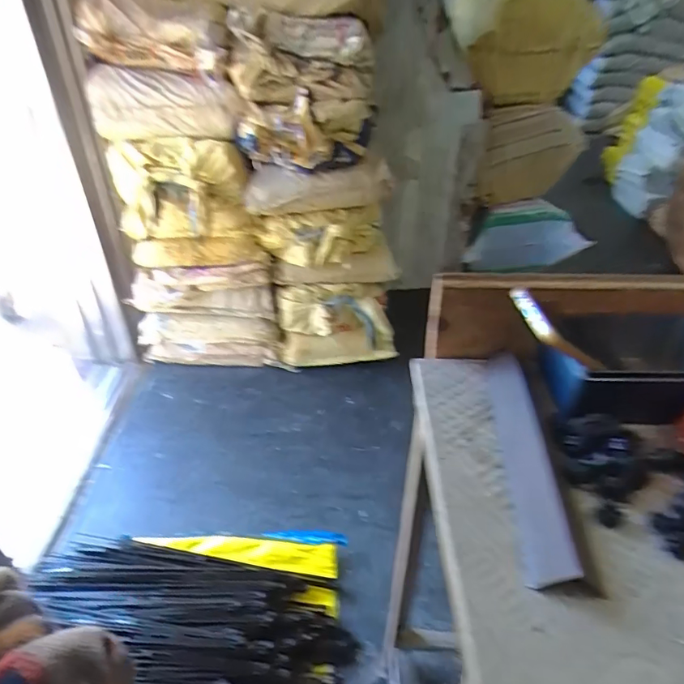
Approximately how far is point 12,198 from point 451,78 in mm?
1578

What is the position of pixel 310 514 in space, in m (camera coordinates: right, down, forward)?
(-0.082, 0.454, 1.279)

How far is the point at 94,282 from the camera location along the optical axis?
1.693 meters

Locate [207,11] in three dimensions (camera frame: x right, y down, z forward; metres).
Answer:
(-0.398, -0.974, 1.432)

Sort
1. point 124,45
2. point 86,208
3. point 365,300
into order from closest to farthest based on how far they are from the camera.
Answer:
point 124,45, point 86,208, point 365,300

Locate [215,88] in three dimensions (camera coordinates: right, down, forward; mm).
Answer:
(-343, -684, 1312)

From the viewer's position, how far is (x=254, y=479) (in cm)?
139.2

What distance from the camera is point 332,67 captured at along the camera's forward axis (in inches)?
52.71

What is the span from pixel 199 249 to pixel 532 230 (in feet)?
4.964

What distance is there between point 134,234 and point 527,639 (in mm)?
1594

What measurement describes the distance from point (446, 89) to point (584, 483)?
1.865 meters

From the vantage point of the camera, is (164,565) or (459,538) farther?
(164,565)

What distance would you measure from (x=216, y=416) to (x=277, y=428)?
0.237 m

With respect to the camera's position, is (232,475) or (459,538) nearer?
(459,538)

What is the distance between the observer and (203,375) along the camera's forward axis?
5.971ft

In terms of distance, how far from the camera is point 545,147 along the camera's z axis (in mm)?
2062

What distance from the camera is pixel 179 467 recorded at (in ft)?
4.667

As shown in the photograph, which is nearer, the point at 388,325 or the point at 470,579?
the point at 470,579

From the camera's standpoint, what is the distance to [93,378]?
1888 millimetres

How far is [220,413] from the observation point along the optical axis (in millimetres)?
1667

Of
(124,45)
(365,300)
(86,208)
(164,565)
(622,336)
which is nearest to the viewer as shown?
(622,336)

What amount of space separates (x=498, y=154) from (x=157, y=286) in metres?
1.423

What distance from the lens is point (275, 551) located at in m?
1.184
